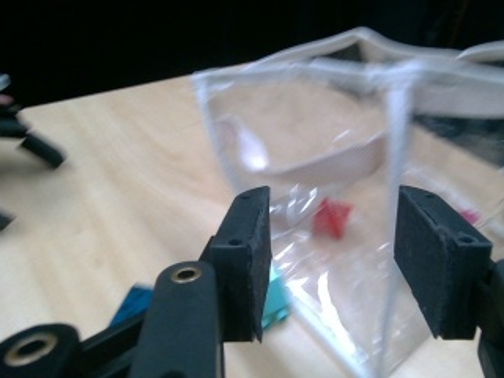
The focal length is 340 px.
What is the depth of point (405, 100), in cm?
16.2
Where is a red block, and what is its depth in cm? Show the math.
Pixel: (331, 218)
Opposite edges: (326, 236), (335, 201)
Span in pixels = √((335 − 326)² + (236 − 201)²) = 36 px
True span ≈ 3.7 cm
Distance from the camera = focal length × true span / span in pixels = 340 × 3.7 / 36 = 34.9 cm
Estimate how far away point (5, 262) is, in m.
0.281
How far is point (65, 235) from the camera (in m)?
0.310
